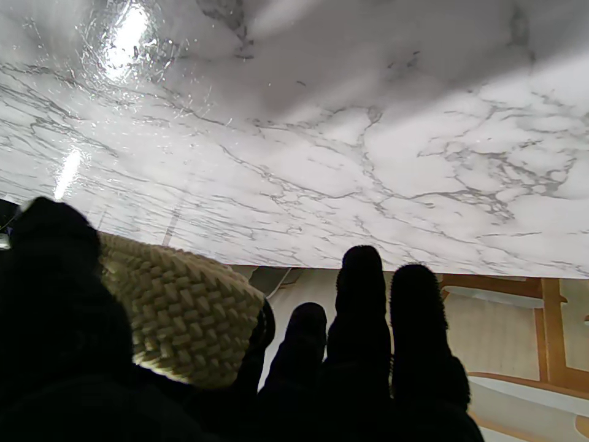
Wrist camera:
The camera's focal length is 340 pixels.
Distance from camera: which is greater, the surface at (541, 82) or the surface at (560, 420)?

the surface at (560, 420)

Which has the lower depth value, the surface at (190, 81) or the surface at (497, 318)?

the surface at (190, 81)

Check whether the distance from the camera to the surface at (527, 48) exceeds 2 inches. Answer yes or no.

yes

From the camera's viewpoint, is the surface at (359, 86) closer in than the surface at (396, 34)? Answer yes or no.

no

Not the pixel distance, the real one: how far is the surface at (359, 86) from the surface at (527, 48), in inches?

2.6 inches

